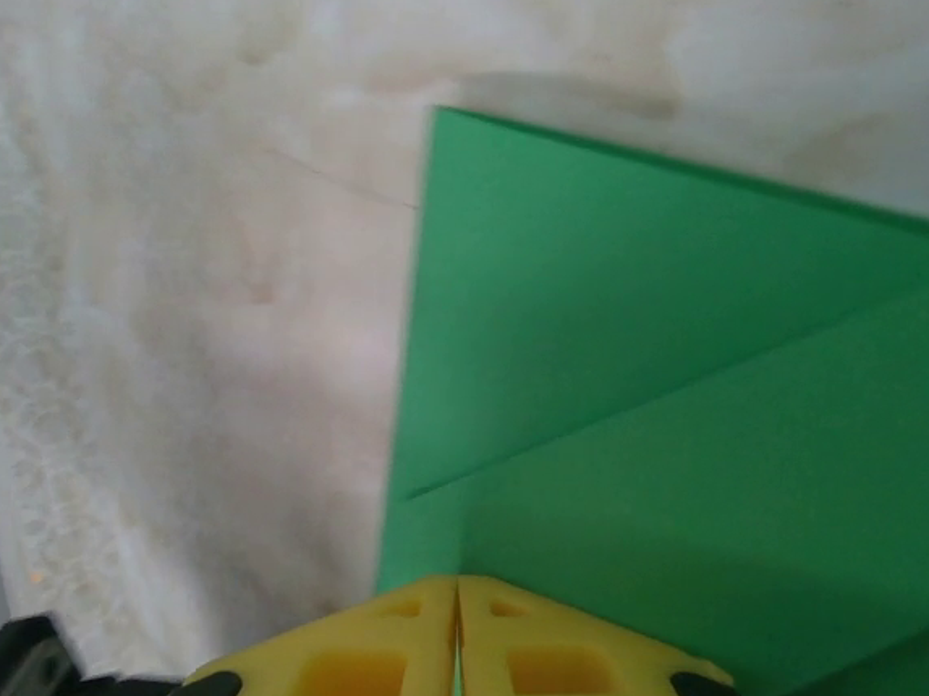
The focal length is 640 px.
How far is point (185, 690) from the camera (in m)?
0.061
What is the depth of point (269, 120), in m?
0.115
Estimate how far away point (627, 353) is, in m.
0.070
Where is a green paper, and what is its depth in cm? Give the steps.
Pixel: (687, 415)
Edges: (642, 630), (746, 178)
Size in pixels = √((746 - 642)² + (630 - 178)²) = 464 px
Actual size ≈ 5.0 cm
Distance from the camera = focal length × actual size / size in pixels = 640 × 5.0 / 464 = 6.9 cm
